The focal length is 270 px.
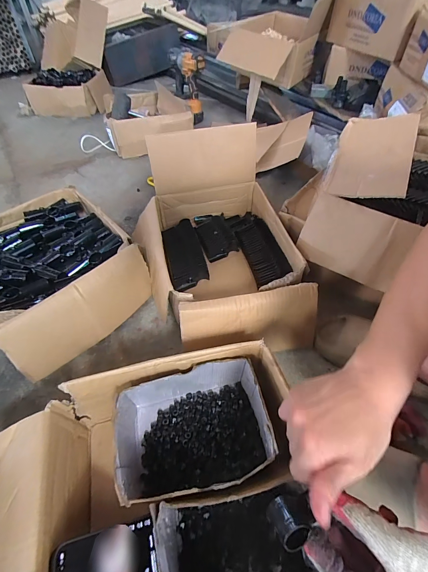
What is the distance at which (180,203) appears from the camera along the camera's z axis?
2.377ft

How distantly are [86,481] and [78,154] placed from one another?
1.194m

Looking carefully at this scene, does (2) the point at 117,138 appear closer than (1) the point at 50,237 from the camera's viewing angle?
No

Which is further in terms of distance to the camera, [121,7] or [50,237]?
[121,7]

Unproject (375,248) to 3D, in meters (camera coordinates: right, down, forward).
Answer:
(0.309, -0.072, 0.525)

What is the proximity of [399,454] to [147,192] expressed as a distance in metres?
0.940

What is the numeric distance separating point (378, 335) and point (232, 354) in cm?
21.1

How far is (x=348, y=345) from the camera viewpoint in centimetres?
52.3

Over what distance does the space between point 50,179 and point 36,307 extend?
747 millimetres

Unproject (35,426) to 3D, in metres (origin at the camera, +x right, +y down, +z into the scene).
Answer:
(-0.230, 0.180, 0.353)

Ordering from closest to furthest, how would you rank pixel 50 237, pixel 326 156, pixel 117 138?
pixel 50 237, pixel 326 156, pixel 117 138

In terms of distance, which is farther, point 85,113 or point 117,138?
point 85,113

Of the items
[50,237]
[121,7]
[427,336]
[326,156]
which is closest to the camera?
[427,336]

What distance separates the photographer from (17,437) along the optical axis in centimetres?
35.3

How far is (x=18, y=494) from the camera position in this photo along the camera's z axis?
318 mm

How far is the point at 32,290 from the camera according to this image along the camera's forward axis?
0.529 metres

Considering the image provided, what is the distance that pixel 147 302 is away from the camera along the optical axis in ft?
2.122

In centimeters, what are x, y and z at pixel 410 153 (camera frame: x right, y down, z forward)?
(39.4, -26.6, 55.1)

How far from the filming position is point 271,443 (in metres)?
0.367

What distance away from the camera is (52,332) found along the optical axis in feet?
1.619

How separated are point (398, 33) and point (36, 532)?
4.334 feet

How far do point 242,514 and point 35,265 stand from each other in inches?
22.62

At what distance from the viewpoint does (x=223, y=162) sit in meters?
0.685
